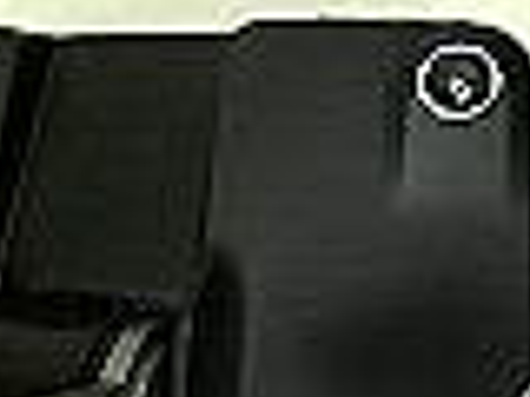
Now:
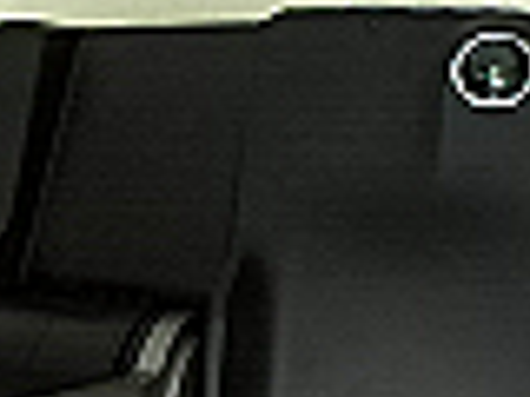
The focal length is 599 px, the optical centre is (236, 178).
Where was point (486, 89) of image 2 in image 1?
[451, 101]
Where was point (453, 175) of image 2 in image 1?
[417, 185]
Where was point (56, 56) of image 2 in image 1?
[30, 63]
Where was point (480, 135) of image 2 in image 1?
[443, 147]
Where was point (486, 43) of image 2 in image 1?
[449, 56]
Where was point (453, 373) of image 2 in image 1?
[415, 379]
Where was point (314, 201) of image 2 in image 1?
[282, 210]
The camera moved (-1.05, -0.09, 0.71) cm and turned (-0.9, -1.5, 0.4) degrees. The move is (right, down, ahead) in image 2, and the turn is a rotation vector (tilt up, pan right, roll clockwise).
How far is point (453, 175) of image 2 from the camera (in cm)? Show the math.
Match in image 1: (417, 185)
Lens distortion: small
Corrected for the turn = (417, 185) rotated by (0.9, 1.5, -0.4) degrees = (434, 174)
Disparity in x = 434 - 453 = -19 px
Pixels from centre = 434 - 236 = 198 px
Depth = (focal length * move right - pixels from centre * move ahead) / disparity = (599 * (-1.05) - 198 * 0.71) / (-19) = (-628.95 - 140.58) / (-19) = -769.53 / (-19) = 40.5 cm
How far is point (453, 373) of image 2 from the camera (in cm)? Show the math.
Match in image 1: (415, 379)
Lens distortion: small
Corrected for the turn = (415, 379) rotated by (0.9, 1.5, -0.4) degrees = (433, 369)
Disparity in x = 433 - 453 = -20 px
Pixels from centre = 433 - 236 = 197 px
Depth = (focal length * move right - pixels from centre * move ahead) / disparity = (599 * (-1.05) - 197 * 0.71) / (-20) = (-628.95 - 139.87) / (-20) = -768.82 / (-20) = 38.4 cm
